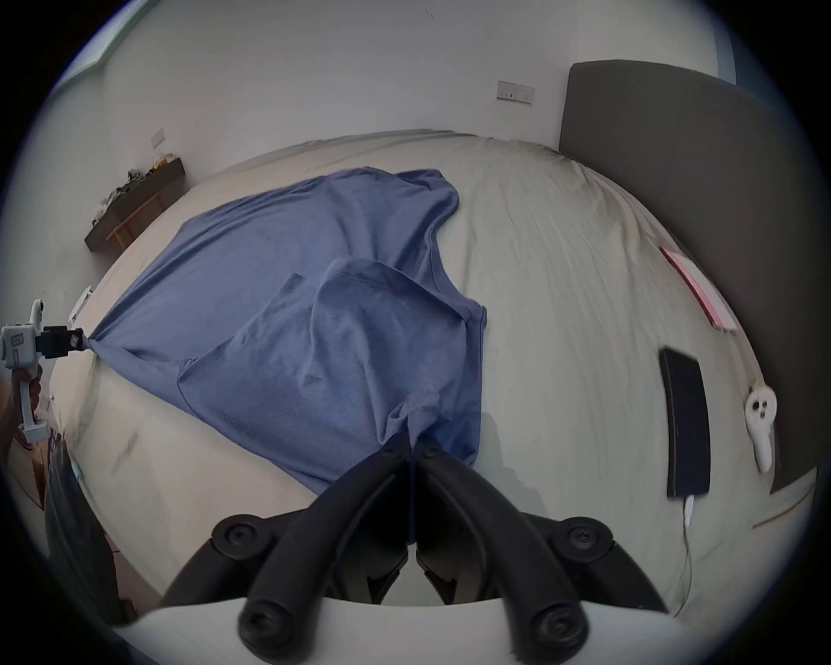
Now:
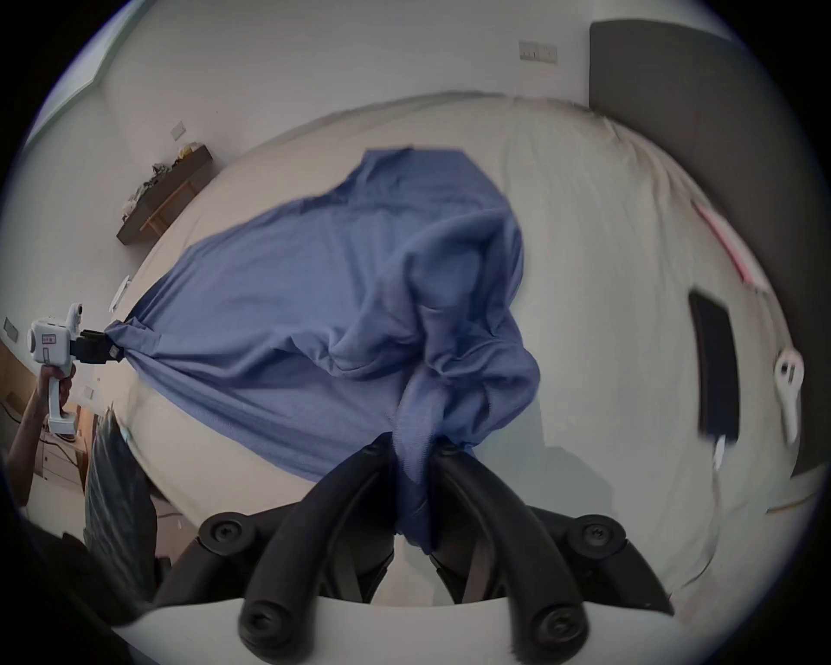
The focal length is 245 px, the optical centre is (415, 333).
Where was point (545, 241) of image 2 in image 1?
[511, 300]
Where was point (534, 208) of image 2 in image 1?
[501, 261]
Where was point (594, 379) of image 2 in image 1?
[560, 459]
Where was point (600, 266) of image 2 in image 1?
[570, 328]
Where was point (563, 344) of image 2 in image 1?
[527, 424]
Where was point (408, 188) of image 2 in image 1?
[367, 234]
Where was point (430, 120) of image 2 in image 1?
[401, 157]
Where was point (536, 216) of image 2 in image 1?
[502, 270]
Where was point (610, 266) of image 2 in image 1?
[580, 327]
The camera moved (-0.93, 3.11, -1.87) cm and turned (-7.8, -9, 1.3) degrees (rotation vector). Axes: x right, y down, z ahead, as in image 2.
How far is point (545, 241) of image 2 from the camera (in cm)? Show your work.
Match in image 1: (511, 300)
Lens distortion: too large to triangulate
Depth ≈ 21.1 cm
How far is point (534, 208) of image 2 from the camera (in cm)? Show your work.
Match in image 1: (501, 261)
Lens distortion: too large to triangulate
Depth ≈ 23.9 cm
